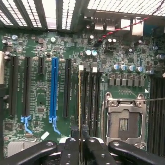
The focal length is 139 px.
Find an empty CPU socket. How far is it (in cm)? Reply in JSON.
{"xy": [122, 119], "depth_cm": 22.7}
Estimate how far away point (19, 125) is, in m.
0.213
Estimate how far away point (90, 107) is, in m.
0.222
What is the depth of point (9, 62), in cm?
21.2
